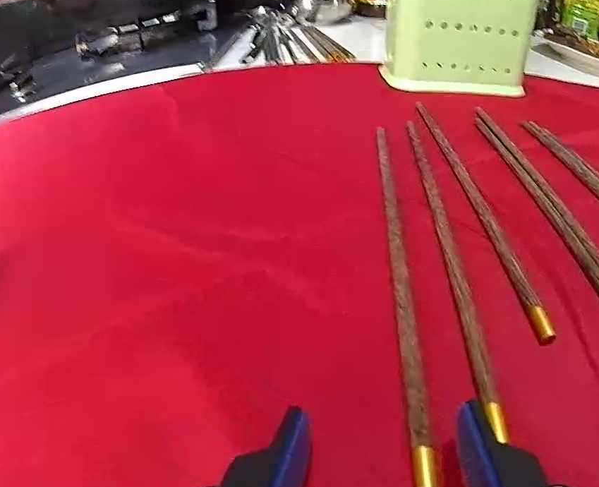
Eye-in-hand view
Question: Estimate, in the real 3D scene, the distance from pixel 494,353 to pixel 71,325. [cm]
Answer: 18.9 centimetres

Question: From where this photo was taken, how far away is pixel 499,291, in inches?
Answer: 7.0 inches

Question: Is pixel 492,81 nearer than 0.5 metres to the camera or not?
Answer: Yes

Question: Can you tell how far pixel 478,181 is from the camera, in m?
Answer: 0.251 metres

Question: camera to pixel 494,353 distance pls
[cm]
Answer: 15.3 centimetres

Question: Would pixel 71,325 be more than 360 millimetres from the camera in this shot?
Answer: No

